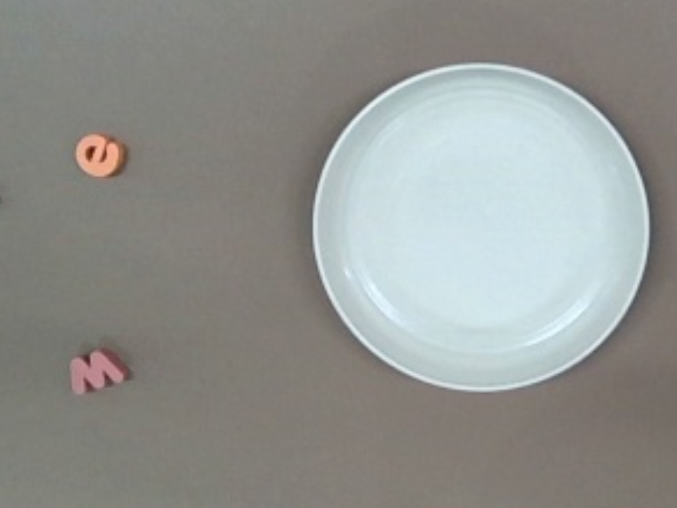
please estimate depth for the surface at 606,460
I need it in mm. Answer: 569mm.
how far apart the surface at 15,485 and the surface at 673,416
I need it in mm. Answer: 445mm.
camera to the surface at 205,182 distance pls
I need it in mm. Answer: 575mm.
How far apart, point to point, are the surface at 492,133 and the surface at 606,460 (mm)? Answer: 228mm.
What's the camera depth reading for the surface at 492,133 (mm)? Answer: 526mm.
